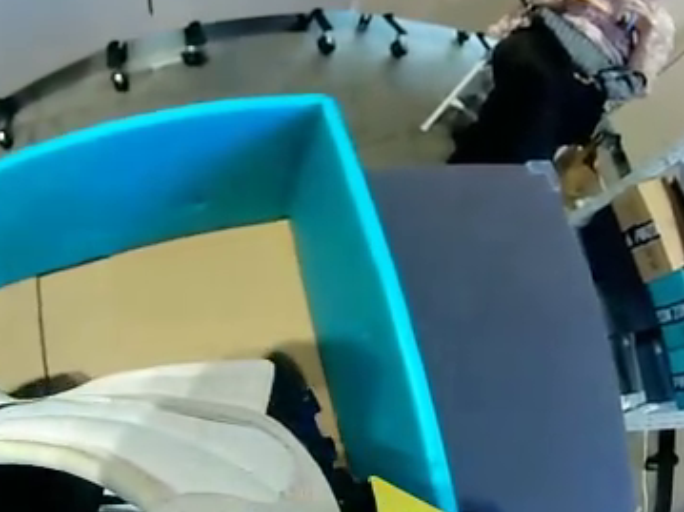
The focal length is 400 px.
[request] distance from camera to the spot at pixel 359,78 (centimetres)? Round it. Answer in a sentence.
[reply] The camera is separated from the spot at pixel 359,78 by 154 cm.
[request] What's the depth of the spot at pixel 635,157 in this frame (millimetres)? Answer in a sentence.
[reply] The range from the camera to the spot at pixel 635,157 is 1713 mm.
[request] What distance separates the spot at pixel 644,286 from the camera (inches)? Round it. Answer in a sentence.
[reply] In camera coordinates, the spot at pixel 644,286 has a depth of 40 in.
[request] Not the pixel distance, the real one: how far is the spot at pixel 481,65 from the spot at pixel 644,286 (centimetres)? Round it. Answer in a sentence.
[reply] The distance separating the spot at pixel 481,65 and the spot at pixel 644,286 is roughly 98 cm.
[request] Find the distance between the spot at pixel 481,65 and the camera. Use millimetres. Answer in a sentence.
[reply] The spot at pixel 481,65 sits 1374 mm from the camera.
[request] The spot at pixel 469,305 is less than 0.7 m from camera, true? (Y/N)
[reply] Y
